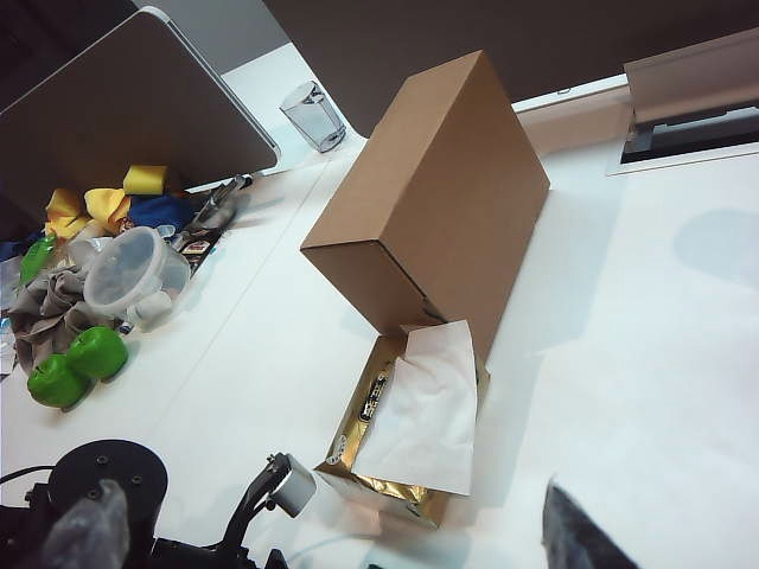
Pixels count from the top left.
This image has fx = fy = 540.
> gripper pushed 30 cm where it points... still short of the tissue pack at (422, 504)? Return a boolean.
False
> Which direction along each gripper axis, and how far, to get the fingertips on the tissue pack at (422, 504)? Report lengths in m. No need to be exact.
0.03 m right, 0.25 m down, 0.18 m forward.
